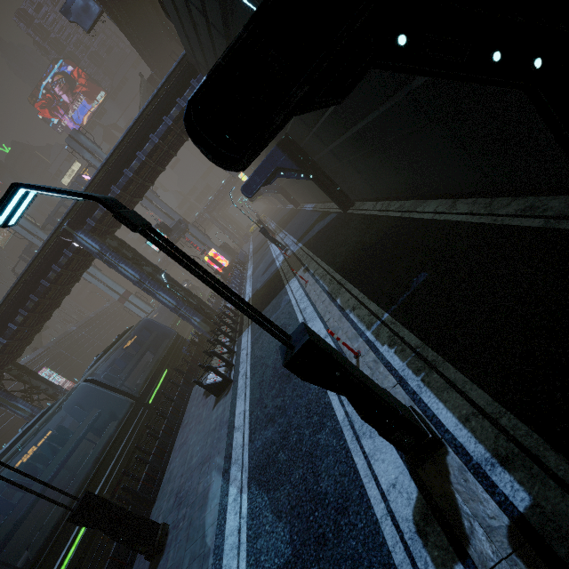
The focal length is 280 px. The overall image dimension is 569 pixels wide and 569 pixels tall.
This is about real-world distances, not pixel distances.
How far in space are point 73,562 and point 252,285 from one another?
1656 cm

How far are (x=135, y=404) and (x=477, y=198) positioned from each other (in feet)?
53.8

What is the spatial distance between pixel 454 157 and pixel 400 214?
3187mm

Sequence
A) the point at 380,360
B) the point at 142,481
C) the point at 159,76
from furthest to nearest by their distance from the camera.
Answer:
the point at 159,76 > the point at 142,481 > the point at 380,360

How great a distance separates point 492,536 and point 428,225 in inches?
265

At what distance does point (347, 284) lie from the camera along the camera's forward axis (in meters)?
9.40

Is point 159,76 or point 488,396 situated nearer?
point 488,396

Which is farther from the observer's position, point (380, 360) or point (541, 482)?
point (380, 360)

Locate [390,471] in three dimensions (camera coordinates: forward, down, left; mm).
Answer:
(4156, 2734, -1552)

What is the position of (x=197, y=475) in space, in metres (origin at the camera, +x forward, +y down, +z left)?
(8.75, 5.87, 2.67)

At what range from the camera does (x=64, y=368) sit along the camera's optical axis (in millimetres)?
41156

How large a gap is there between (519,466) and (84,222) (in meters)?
22.6

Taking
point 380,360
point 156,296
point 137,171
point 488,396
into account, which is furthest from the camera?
point 156,296

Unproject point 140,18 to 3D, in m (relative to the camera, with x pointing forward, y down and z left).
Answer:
(27.34, -25.59, 13.89)

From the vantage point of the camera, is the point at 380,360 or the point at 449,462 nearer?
the point at 449,462

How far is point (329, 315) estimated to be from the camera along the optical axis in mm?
8883

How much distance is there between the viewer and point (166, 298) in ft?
65.8

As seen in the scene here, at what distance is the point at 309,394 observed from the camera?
6977 mm

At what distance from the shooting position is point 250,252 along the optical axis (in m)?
40.8

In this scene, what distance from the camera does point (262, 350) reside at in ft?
37.4

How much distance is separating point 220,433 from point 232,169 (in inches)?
357

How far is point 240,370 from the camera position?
1194cm

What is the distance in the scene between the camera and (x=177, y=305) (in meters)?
20.3
